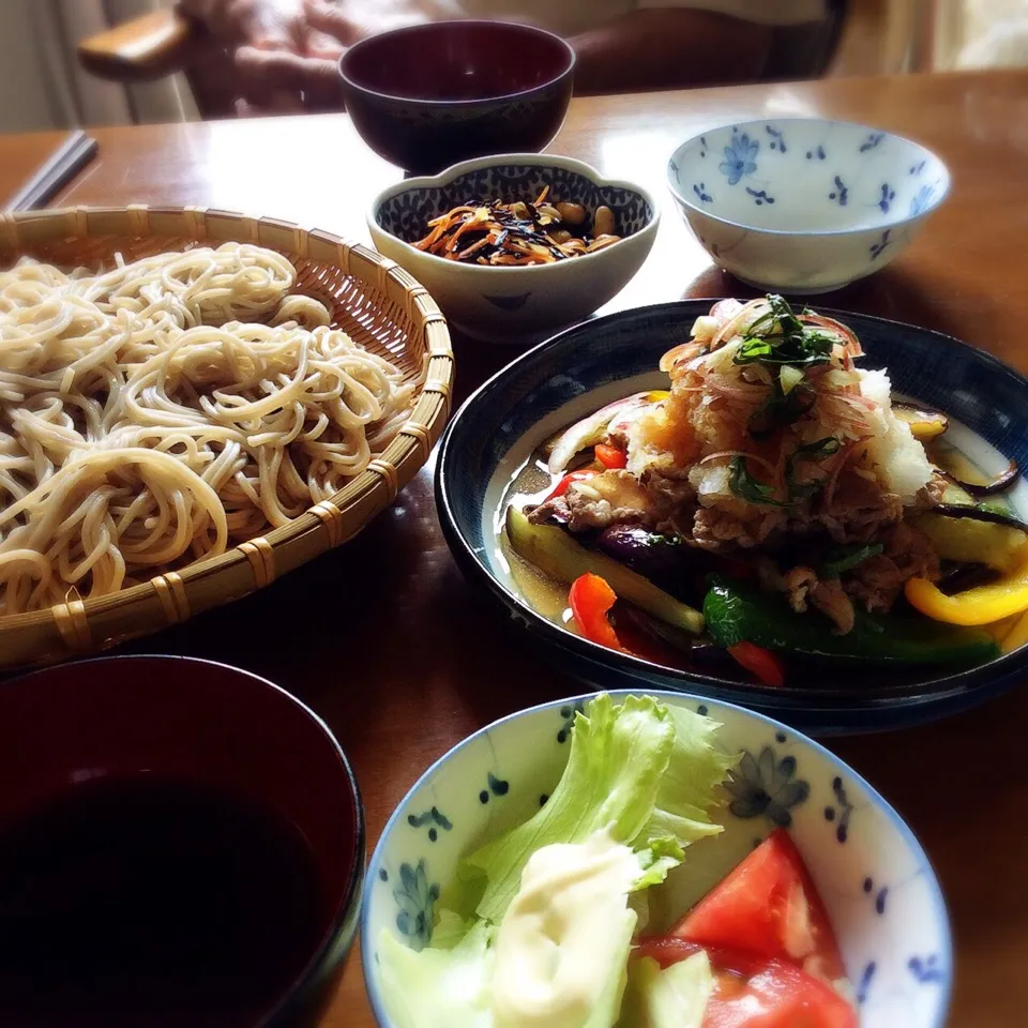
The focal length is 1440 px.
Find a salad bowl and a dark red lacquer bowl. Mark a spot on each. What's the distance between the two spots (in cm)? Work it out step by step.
Salad bowl: pixel (804, 199), depth ≈ 68.1 cm
Dark red lacquer bowl: pixel (457, 90), depth ≈ 75.9 cm
Gap across the image ≈ 18.3 cm
Depth gap = 75.9 - 68.1 = 7.8 cm
Distance = √(gap across the image² + depth gap²) = √(18.3² + 7.8²) = 19.9 cm
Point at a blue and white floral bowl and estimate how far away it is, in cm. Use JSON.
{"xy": [515, 286], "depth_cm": 58.0}
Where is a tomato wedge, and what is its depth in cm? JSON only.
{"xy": [769, 911], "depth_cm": 38.3}
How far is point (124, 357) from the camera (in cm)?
55.1
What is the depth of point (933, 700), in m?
0.434
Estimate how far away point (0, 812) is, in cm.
40.3
